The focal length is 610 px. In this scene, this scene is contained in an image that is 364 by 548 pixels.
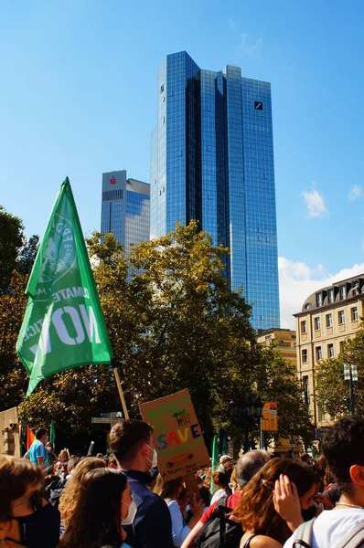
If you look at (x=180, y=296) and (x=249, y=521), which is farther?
(x=180, y=296)

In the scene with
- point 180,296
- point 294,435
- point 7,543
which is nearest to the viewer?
point 7,543

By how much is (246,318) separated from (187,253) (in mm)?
4623

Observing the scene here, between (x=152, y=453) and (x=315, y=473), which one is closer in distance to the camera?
(x=315, y=473)

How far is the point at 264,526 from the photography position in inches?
135

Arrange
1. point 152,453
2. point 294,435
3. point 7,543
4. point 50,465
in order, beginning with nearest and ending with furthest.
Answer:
point 7,543 < point 152,453 < point 50,465 < point 294,435

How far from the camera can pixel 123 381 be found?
26.3 metres

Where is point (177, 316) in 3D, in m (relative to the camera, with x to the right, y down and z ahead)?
(-0.19, 1.99, 28.34)

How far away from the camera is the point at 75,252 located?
7.78 meters

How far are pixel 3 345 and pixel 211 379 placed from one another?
1122cm

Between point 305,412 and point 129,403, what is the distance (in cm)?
2371

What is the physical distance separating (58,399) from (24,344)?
2077 cm

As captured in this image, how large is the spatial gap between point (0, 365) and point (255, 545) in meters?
31.2

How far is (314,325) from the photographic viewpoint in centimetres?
7619

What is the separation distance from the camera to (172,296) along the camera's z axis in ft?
95.7

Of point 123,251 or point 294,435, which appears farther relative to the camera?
point 294,435

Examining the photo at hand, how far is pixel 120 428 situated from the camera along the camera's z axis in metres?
4.34

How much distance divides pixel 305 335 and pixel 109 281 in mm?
53197

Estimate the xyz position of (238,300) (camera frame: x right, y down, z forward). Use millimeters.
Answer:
(2944, 1412, 31750)

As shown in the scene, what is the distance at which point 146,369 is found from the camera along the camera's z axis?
26547 mm

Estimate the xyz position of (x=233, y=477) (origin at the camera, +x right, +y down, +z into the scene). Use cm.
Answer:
(54, 211, 629)

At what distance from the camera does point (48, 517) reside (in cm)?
362

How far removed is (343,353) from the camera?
2039 inches
